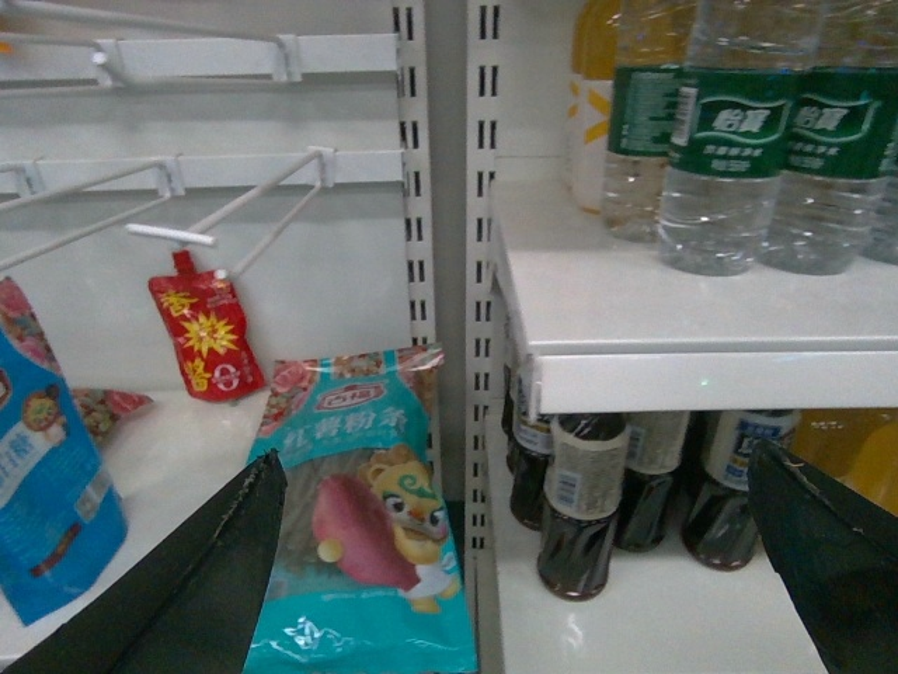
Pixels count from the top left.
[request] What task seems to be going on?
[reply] A gripper seems to be picking or arranging goods on store shelves.
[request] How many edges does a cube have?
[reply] A cube has twelve edges.
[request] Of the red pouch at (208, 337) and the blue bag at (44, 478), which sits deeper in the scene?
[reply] Farther: the red pouch
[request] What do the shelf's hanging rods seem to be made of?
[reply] White-coated metal
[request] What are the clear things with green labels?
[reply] They are plastic bottles of water.
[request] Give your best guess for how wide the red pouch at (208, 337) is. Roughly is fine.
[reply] I'd put it at 86 mm.
